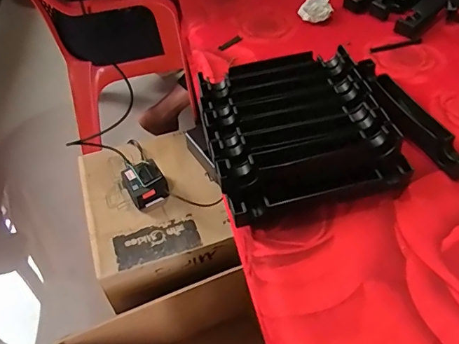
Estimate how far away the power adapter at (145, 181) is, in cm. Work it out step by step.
Edge pixels: (127, 164), (149, 207)
Physical span ≈ 9.5 cm
Span in pixels = sqrt((149 - 127)^2 + (207 - 164)^2) = 48 px
Focal length ≈ 440 px
Depth = focal length * physical span / span in pixels = 440 * 9.5 / 48 = 87.1 cm
